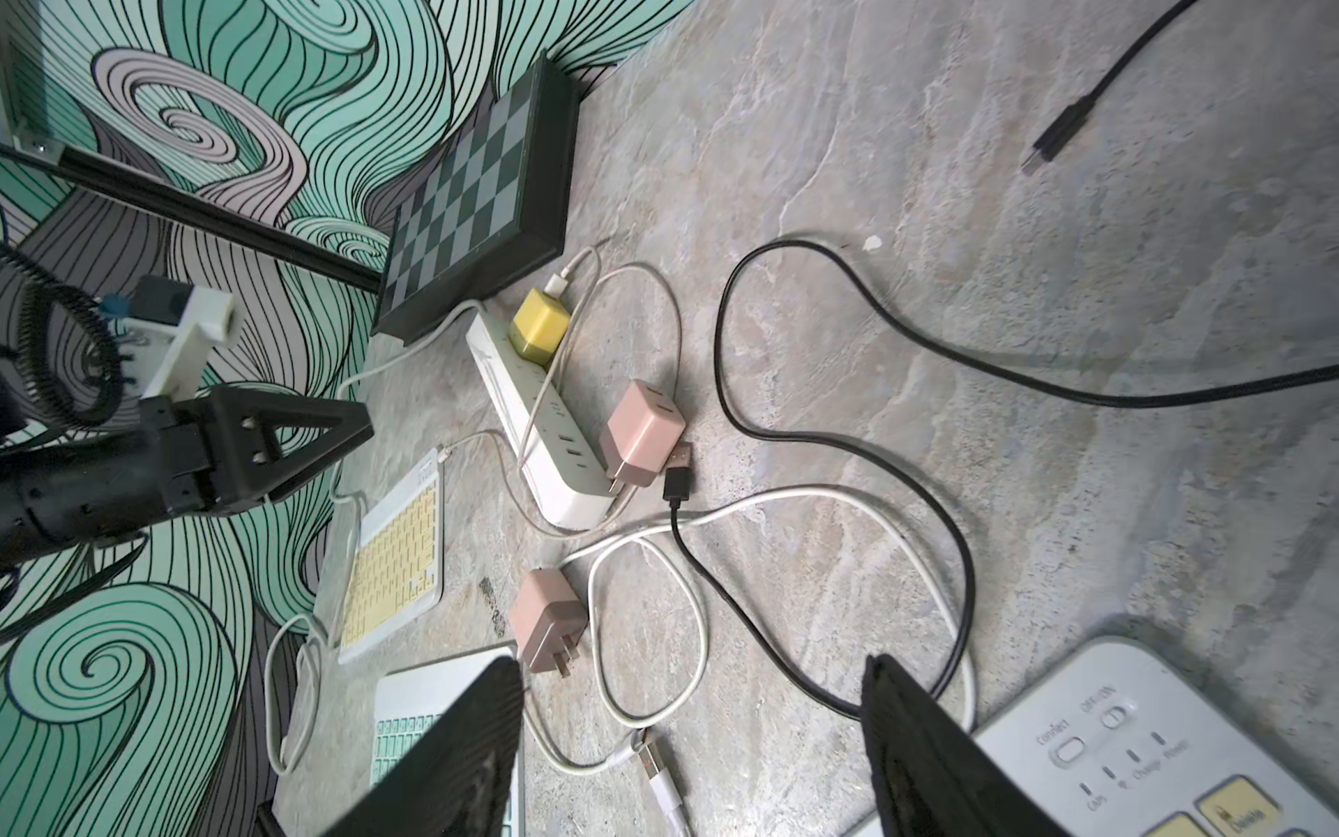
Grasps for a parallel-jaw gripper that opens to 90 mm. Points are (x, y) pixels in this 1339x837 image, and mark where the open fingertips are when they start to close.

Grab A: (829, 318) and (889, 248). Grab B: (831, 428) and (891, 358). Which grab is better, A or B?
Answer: A

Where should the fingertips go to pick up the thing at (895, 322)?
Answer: [[833, 306], [876, 254]]

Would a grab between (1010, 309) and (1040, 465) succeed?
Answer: No

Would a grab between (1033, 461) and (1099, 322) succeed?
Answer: Yes

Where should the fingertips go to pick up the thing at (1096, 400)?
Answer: [[1020, 423], [1052, 349]]

